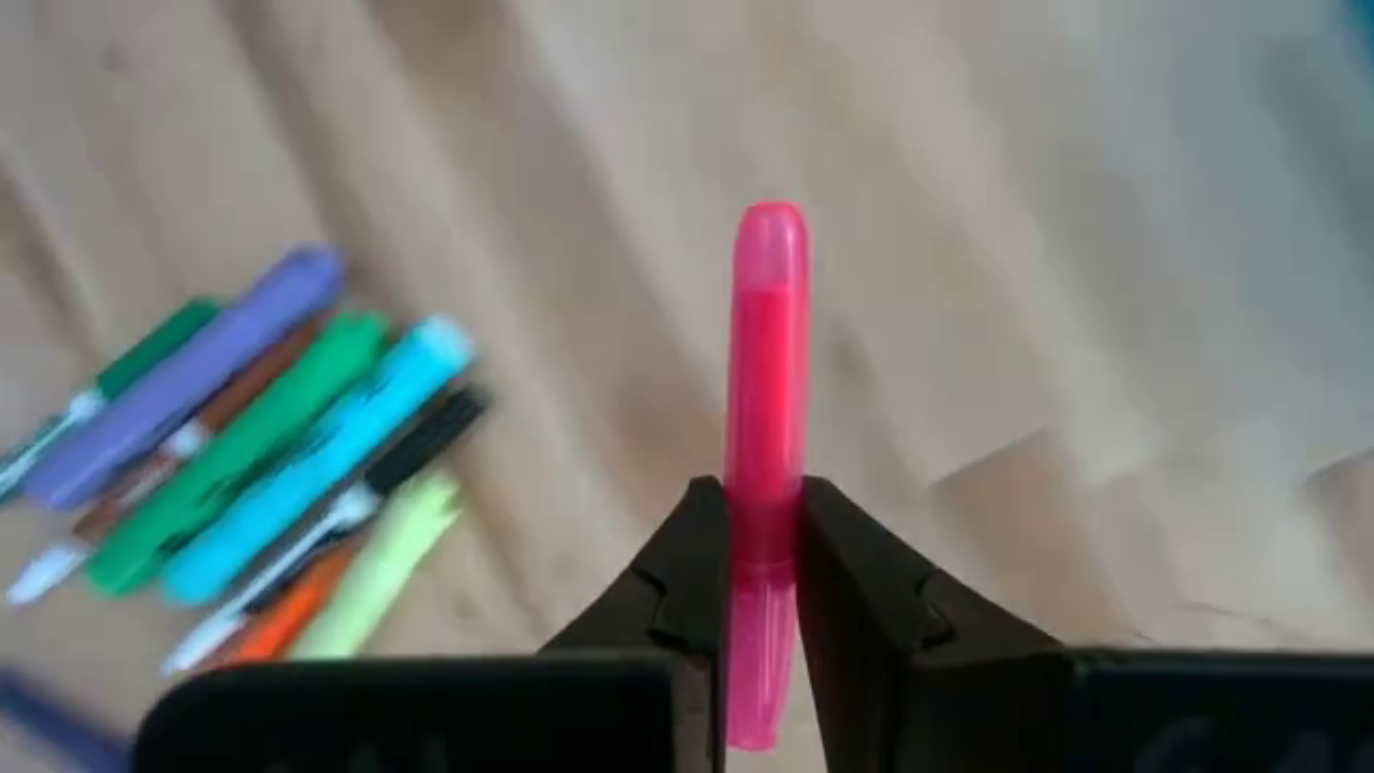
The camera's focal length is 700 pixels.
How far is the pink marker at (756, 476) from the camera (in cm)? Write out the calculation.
Actual size ≈ 1.0 cm
Edges: (727, 475), (799, 478)
Size in the image = sqrt((799 - 727)^2 + (478 - 475)^2) = 72 px
Distance = focal length * actual size / size in the image = 700 * 1.0 / 72 = 9.7 cm
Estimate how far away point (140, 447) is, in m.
0.218
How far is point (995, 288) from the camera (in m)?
0.200
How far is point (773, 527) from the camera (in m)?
0.096
